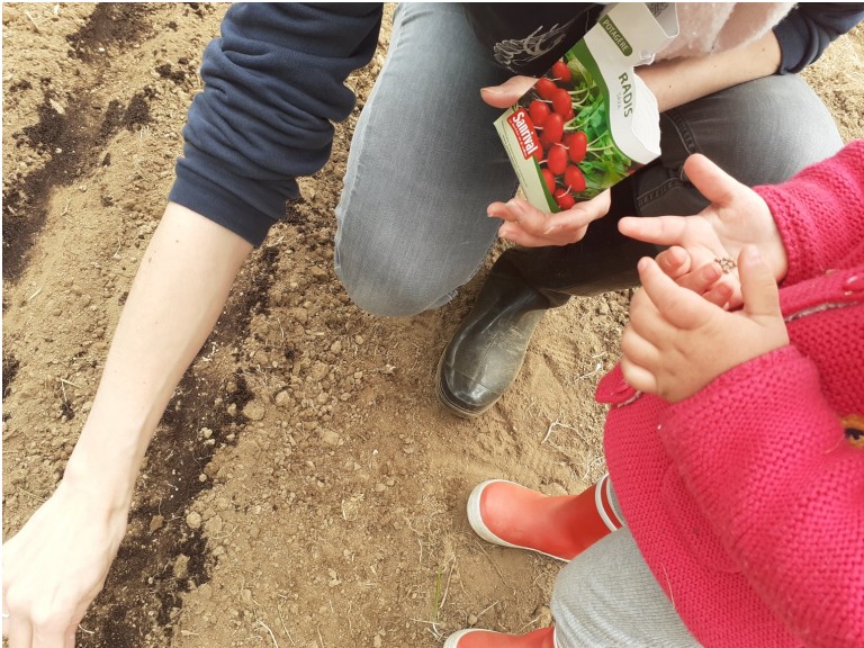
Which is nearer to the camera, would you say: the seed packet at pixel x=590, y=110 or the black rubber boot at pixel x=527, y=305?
The nearer one is the seed packet.

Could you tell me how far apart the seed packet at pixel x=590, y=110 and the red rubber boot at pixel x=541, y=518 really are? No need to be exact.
Just about 42 cm.

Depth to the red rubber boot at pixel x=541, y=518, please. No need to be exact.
The camera is 81 cm from the red rubber boot at pixel x=541, y=518.

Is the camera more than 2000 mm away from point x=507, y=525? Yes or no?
no

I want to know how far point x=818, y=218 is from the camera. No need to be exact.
Looks like 55 cm.

